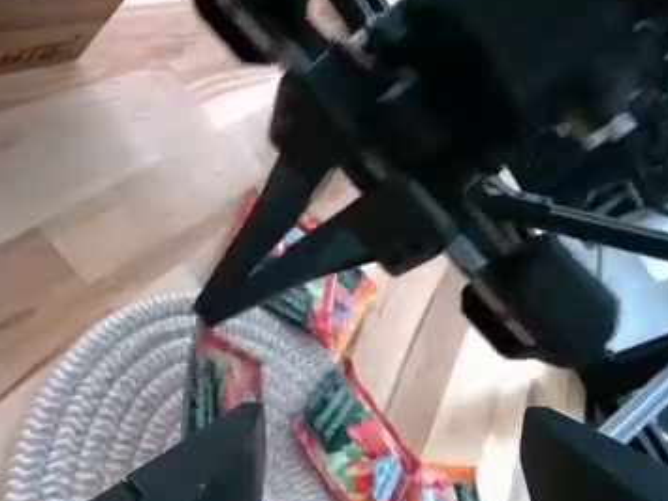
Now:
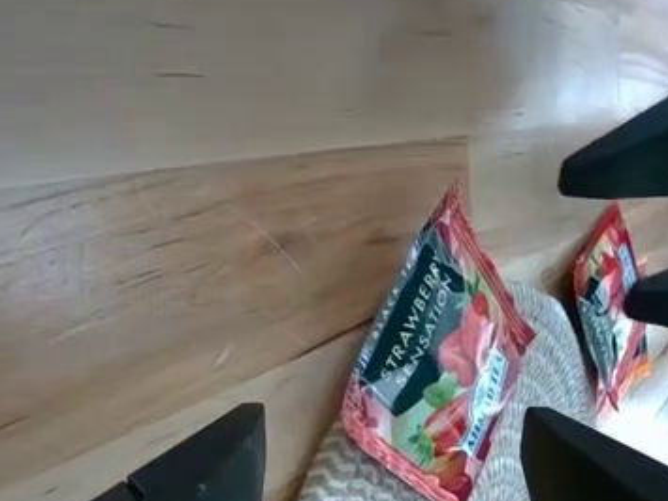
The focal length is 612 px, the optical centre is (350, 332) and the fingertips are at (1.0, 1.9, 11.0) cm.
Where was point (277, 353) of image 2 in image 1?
out of view
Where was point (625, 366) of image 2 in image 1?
[342, 301]
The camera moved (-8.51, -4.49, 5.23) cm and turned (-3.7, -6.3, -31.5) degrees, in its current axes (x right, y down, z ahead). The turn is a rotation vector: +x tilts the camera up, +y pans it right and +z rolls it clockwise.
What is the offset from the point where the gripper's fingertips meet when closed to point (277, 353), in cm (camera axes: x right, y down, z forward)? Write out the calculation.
Same point in image 1: out of view, so can't triangulate
Depth ≈ 13.3 cm
Right of the camera = (x − centre x) × depth / focal length = (277 − 350) × 13.3 / 612 = -1.6 cm
Down from the camera = (y − centre y) × depth / focal length = (353 − 332) × 13.3 / 612 = 0.5 cm
From the fingertips = (right, down, depth) − fingertips = (-1.6, 0.5, 13.3) − (1.0, 1.9, 11.0) = (-2.6, -1.4, 2.3) cm
Would the fingertips close on that exact spot? no
